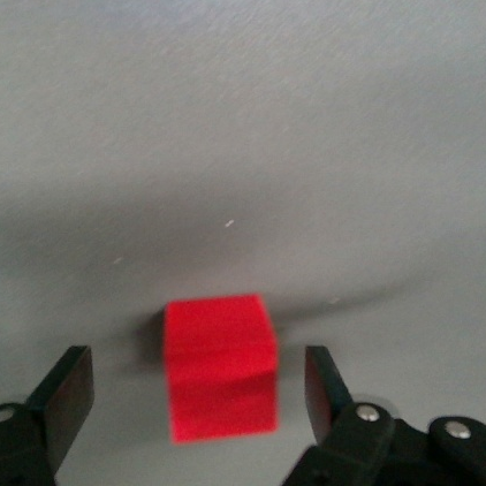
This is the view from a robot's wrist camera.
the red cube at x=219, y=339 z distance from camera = 14.1 cm
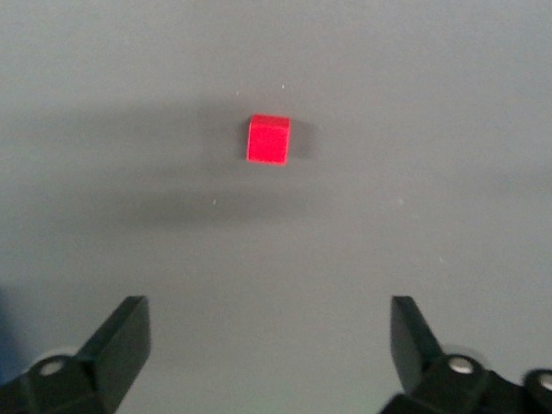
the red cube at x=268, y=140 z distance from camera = 38.8 cm
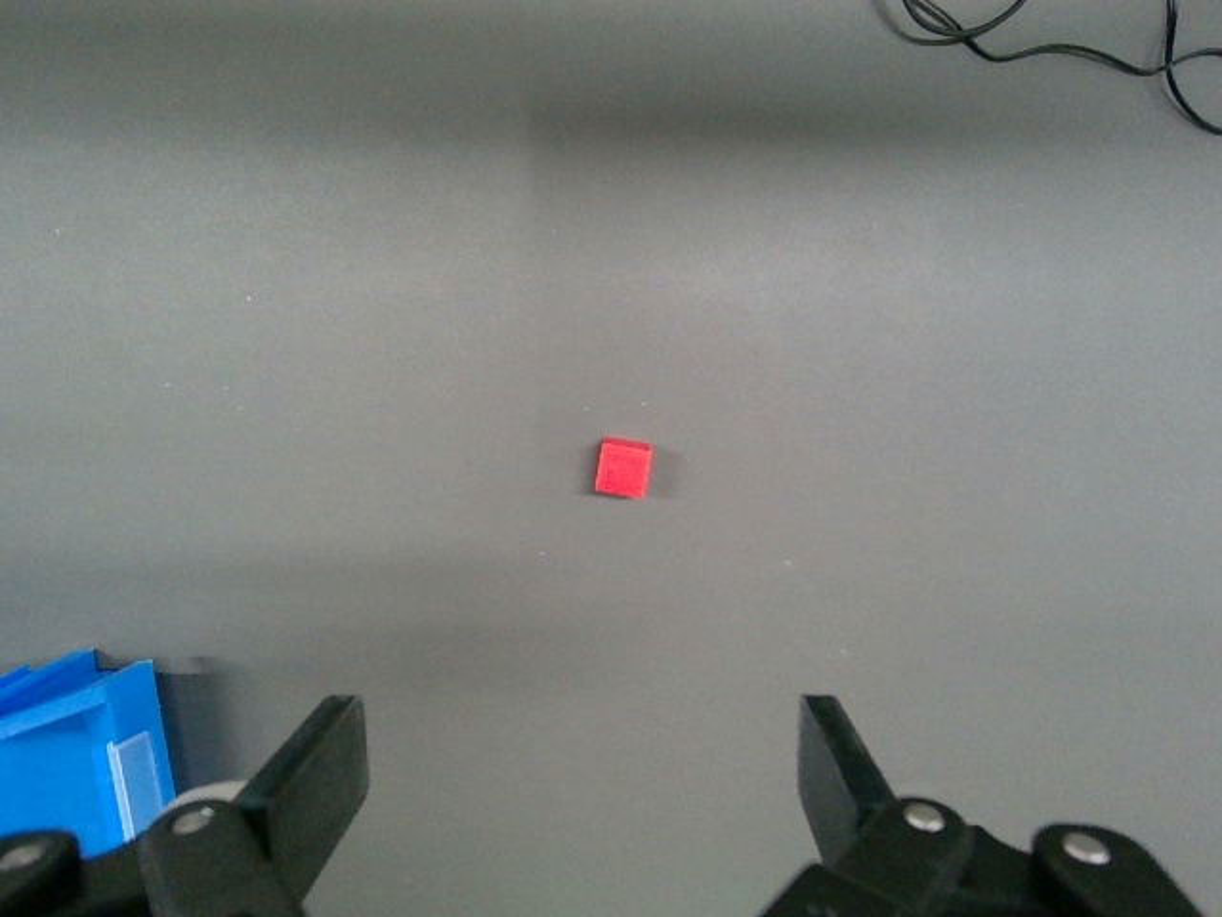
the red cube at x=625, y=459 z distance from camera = 54.7 cm
